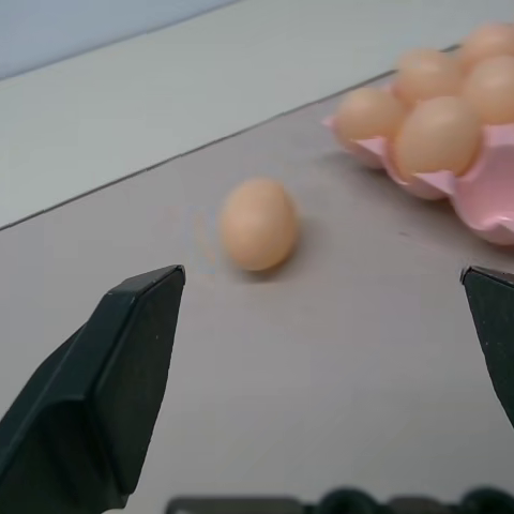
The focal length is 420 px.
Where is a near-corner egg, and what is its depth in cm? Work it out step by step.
Position in the image: (439, 138)
Edges: (395, 141), (482, 132)
Size in pixels = sqrt((482 - 395)^2 + (141 - 132)^2) = 87 px
Physical size ≈ 3.9 cm
Distance = focal length * physical size / size in pixels = 420 * 3.9 / 87 = 18.8 cm
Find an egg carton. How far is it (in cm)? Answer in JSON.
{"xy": [511, 202], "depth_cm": 18.5}
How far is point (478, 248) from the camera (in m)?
0.190
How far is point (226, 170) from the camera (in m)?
0.277
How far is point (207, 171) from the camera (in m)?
0.281
